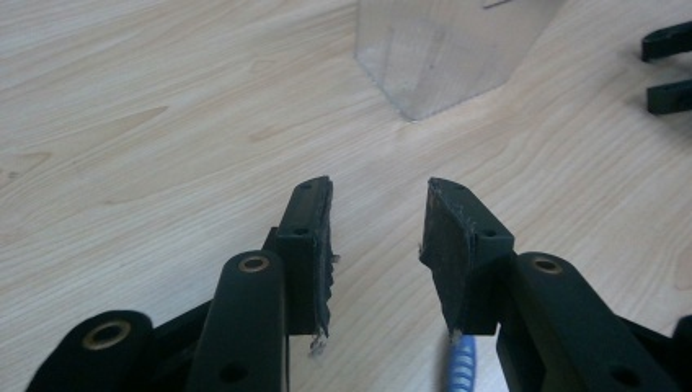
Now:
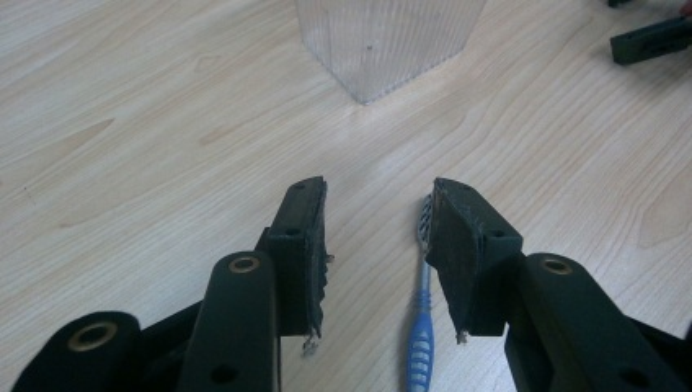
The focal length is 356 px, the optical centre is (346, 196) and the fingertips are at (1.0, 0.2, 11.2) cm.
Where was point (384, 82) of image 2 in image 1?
[431, 103]
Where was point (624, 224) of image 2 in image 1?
[660, 264]
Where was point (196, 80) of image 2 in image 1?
[250, 80]
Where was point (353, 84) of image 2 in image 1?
[402, 101]
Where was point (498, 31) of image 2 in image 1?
[539, 71]
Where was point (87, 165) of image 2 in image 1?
[138, 147]
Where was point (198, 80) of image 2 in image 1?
[252, 80]
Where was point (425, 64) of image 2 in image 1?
[470, 92]
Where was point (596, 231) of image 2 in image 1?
[632, 267]
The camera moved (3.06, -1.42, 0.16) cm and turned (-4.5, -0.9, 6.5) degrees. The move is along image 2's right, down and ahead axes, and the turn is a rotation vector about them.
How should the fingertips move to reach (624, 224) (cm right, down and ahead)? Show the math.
Same point in image 1: (660, 264)
Lens distortion: small
Corrected for the turn = (660, 264) rotated by (4.5, 0.9, -6.5) degrees = (672, 200)
Parallax in x = 672 - 624 = 48 px
Pixels from centre = 672 - 346 = 326 px
Depth = (focal length * move right - pixels from centre * move ahead) / parallax = (356 * 3.06 - 326 * 0.16) / 48 = (1089.36 - 52.16) / 48 = 1037.2 / 48 = 21.6 cm
Right of the camera ≈ 17.1 cm
Down from the camera ≈ 1.7 cm
Offset = (right, down, depth) - fingertips = (17.1, 1.7, 21.6) - (1.0, 0.2, 11.2) = (16.1, 1.5, 10.4) cm
Would the fingertips close on that exact spot? no
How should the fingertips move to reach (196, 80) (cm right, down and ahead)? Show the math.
Same point in image 1: (250, 80)
Lens distortion: small
Corrected for the turn = (250, 80) rotated by (4.5, 0.9, -6.5) degrees = (239, 61)
Parallax in x = 239 - 196 = 43 px
Pixels from centre = 239 - 346 = -107 px
Depth = (focal length * move right - pixels from centre * move ahead) / parallax = (356 * 3.06 - (-107) * 0.16) / 43 = (1089.36 - (-17.12)) / 43 = 1106.48 / 43 = 25.7 cm
Right of the camera = (x - centre x) * depth / focal length = (196 - 346) * 25.7 / 356 = -10.8 cm
Down from the camera = (y - centre y) * depth / focal length = (80 - 196) * 25.7 / 356 = -8.4 cm
Offset = (right, down, depth) - fingertips = (-10.8, -8.4, 25.7) - (1.0, 0.2, 11.2) = (-11.8, -8.6, 14.5) cm
Would the fingertips close on that exact spot? no
